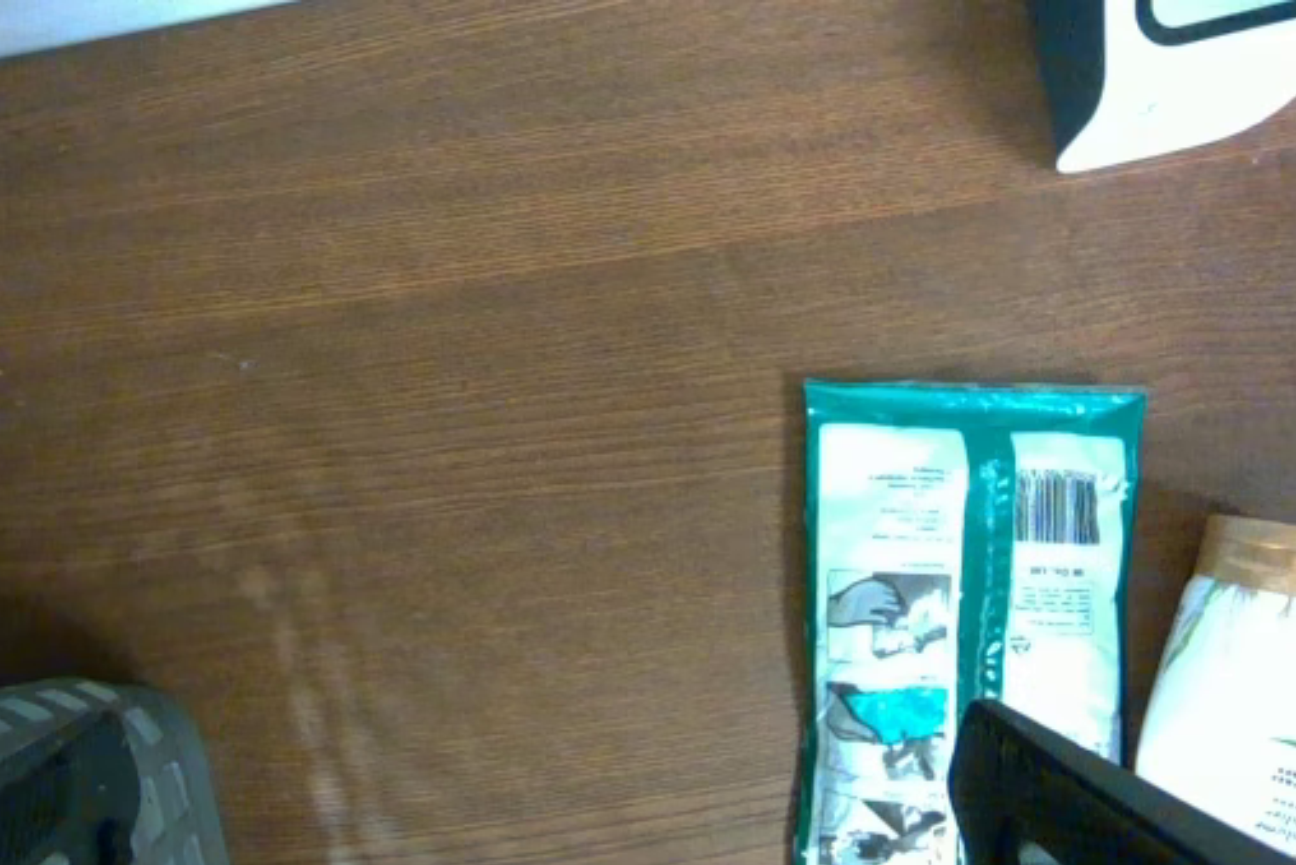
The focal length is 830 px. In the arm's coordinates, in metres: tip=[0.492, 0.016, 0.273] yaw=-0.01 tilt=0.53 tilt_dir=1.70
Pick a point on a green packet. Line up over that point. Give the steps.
Green packet: pixel (973, 480)
Going straight down, the gripper lands at: (593, 576)
Gap right in the picture ≈ 0.160 m
Gap up in the picture ≈ 0.044 m
Picture right, in the arm's axes = (cos(yaw), sin(yaw)) = (cos(-0.01), sin(-0.01)) = (1.000, -0.010)
Picture up, in the arm's axes = (-sin(yaw), cos(yaw)) = (0.010, 1.000)
Move = gap right * picture right + gap up * picture up = 0.160 * (1.000, -0.010) + 0.044 * (0.010, 1.000) = (0.160, 0.042) m
Goal = tip + move = (0.492, 0.016) + (0.160, 0.042) = (0.652, 0.058) m
Distance to move = sqrt(0.160^2 + 0.042^2) = 0.165 m
Lined up already (within 0.02 m)? 0.165 >= 0.02, so no
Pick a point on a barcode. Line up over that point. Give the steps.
Barcode: pixel (1052, 493)
Going straight down, the gripper lands at: (593, 576)
Gap right in the picture ≈ 0.193 m
Gap up in the picture ≈ 0.039 m
Picture right, in the arm's axes = (cos(yaw), sin(yaw)) = (cos(-0.01), sin(-0.01)) = (1.000, -0.010)
Picture up, in the arm's axes = (-sin(yaw), cos(yaw)) = (0.010, 1.000)
Move = gap right * picture right + gap up * picture up = 0.193 * (1.000, -0.010) + 0.039 * (0.010, 1.000) = (0.193, 0.037) m
Goal = tip + move = (0.492, 0.016) + (0.193, 0.037) = (0.685, 0.053) m
Distance to move = sqrt(0.193^2 + 0.037^2) = 0.197 m
Lined up already (within 0.02 m)? 0.197 >= 0.02, so no
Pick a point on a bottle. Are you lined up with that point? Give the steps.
Bottle: pixel (1246, 736)
Going straight down, the gripper lands at: (593, 576)
Gap right in the picture ≈ 0.255 m
Gap up in the picture ≈ -0.055 m
Picture right, in the arm's axes = (cos(yaw), sin(yaw)) = (cos(-0.01), sin(-0.01)) = (1.000, -0.010)
Picture up, in the arm's axes = (-sin(yaw), cos(yaw)) = (0.010, 1.000)
Move = gap right * picture right + gap up * picture up = 0.255 * (1.000, -0.010) + (-0.055) * (0.010, 1.000) = (0.254, -0.058) m
Goal = tip + move = (0.492, 0.016) + (0.254, -0.058) = (0.746, -0.042) m
Distance to move = sqrt(0.254^2 + (-0.058)^2) = 0.261 m
Lined up (within 0.02 m)? 0.261 >= 0.02, so no
